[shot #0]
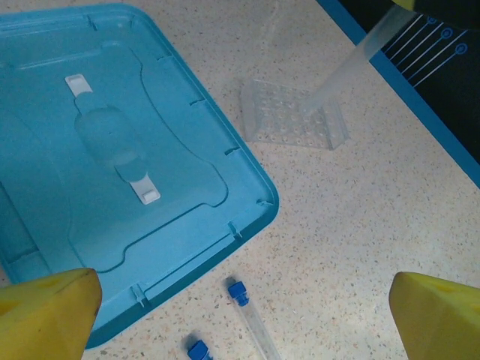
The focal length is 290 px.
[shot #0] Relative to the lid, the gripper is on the right.
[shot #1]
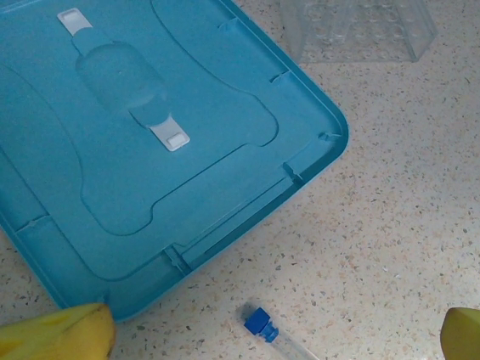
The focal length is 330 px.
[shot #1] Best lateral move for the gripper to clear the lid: right.
